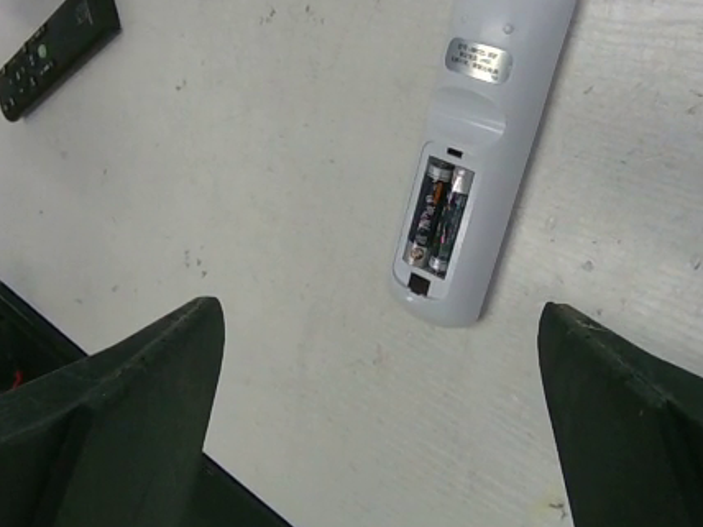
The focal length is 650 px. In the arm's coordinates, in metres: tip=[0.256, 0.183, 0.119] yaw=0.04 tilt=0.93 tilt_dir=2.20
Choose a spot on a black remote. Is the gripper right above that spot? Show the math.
Black remote: at (82, 27)
Spot straight below the gripper: (569, 249)
Offset right in the picture ≈ -0.307 m
Offset up in the picture ≈ 0.109 m
Picture right, in the arm's axes = (cos(yaw), sin(yaw)) = (cos(0.04), sin(0.04)) = (0.999, 0.040)
Picture up, in the arm's axes = (-sin(yaw), cos(yaw)) = (-0.040, 0.999)
Move = offset right * picture right + offset up * picture up = -0.307 * (0.999, 0.040) + 0.109 * (-0.040, 0.999) = (-0.311, 0.097) m
Goal = tip + move = (0.256, 0.183) + (-0.311, 0.097) = (-0.055, 0.280) m
Length of the move = sqrt((-0.311)^2 + 0.097^2) = 0.326 m
Lined up (within 0.02 m)? 0.326 >= 0.02, so no
